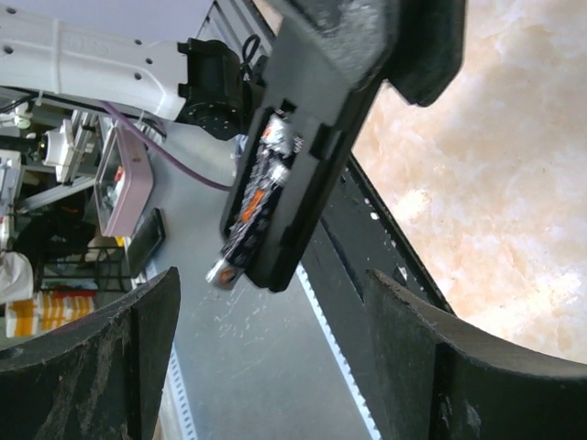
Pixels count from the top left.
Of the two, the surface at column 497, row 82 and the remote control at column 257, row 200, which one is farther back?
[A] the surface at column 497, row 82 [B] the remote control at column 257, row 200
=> A
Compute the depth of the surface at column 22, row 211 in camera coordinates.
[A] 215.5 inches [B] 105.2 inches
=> B
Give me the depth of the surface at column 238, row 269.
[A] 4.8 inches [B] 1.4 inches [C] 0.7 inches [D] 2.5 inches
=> A
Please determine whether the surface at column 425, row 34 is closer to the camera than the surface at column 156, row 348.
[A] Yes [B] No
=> A
